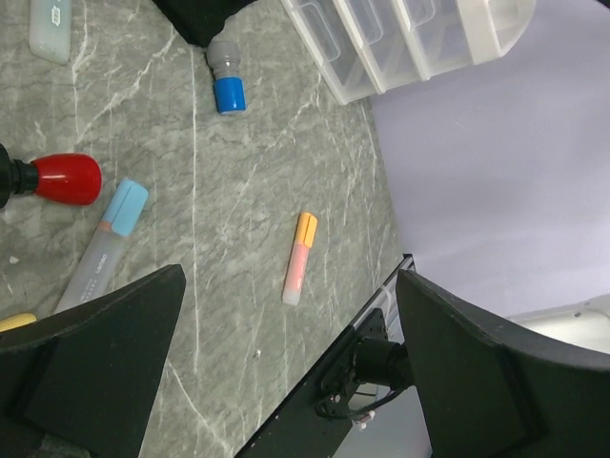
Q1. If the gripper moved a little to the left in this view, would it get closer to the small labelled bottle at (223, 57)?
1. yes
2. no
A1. 1

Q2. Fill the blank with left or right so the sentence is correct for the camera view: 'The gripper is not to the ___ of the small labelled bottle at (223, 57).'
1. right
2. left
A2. 2

